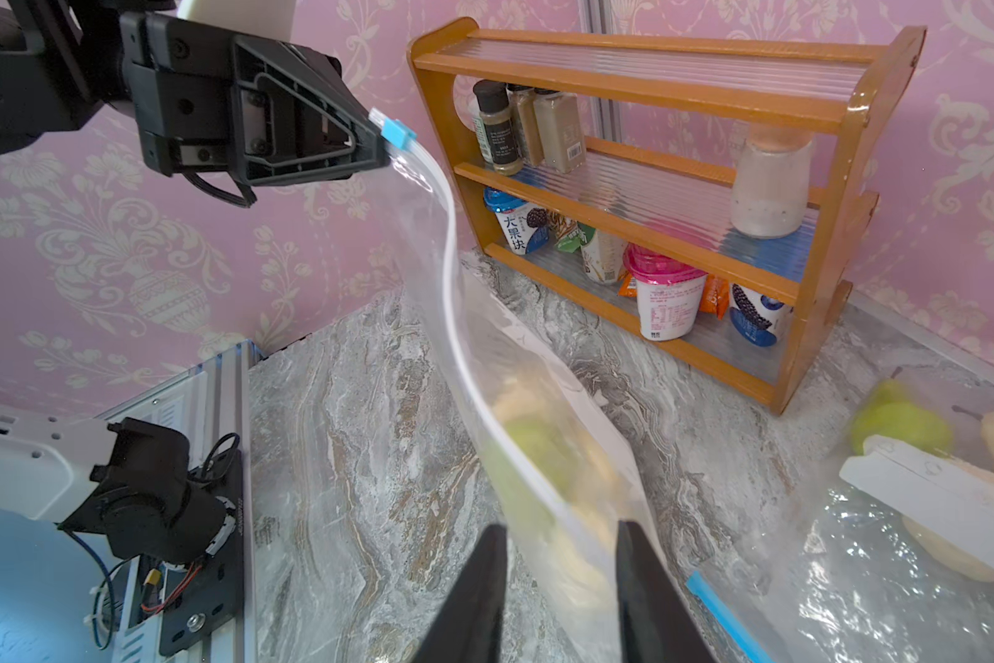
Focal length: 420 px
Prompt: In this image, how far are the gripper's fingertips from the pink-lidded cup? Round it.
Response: About 36 centimetres.

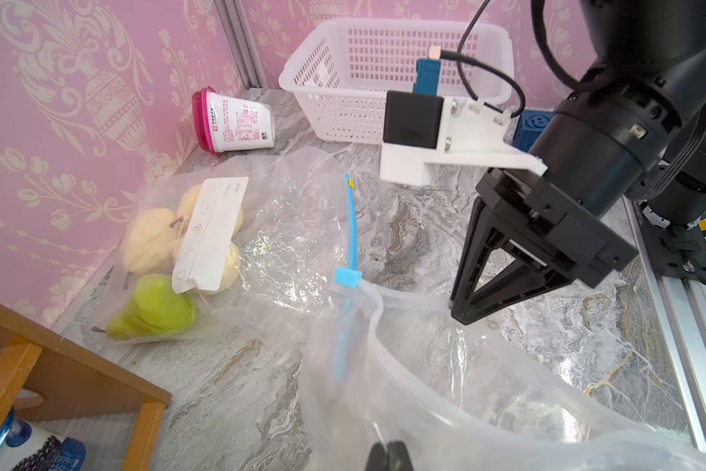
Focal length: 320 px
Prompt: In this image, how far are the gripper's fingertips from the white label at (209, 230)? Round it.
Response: About 32 centimetres.

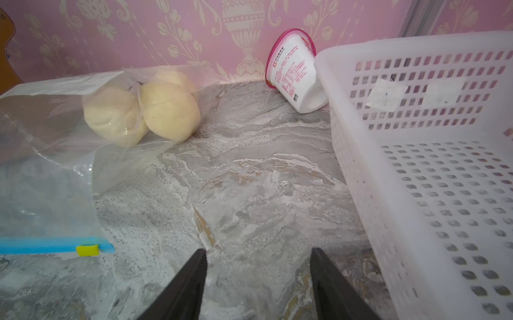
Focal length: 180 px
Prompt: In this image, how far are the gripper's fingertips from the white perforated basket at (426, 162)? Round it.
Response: About 23 centimetres.

